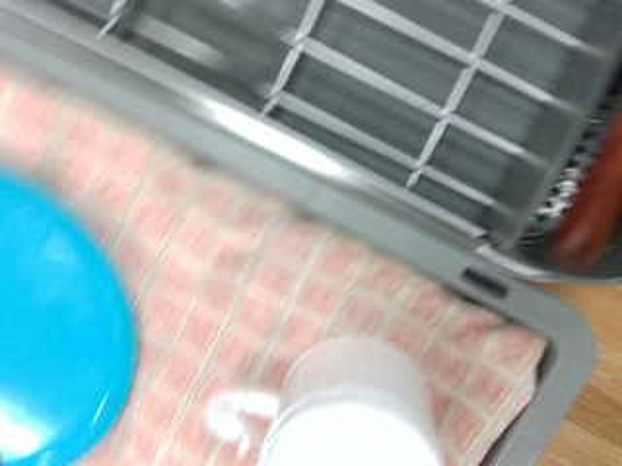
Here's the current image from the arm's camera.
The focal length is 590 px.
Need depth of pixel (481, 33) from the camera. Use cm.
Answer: about 31.4 centimeters
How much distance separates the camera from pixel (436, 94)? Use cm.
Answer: about 32.1 centimeters
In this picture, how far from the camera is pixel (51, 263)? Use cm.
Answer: about 27.9 centimeters
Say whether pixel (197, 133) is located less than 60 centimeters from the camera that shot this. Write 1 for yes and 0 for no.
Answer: 1
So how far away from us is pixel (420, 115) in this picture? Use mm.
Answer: about 323 millimeters
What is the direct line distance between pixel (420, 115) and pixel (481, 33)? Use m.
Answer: about 0.051 meters
